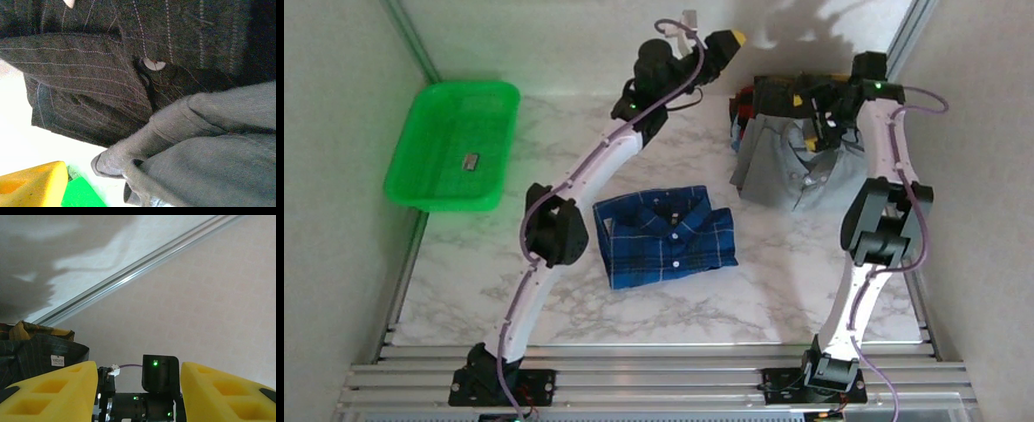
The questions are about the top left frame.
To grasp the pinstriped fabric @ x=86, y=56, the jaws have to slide left.
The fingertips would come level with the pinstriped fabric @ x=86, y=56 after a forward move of 3.4 cm.
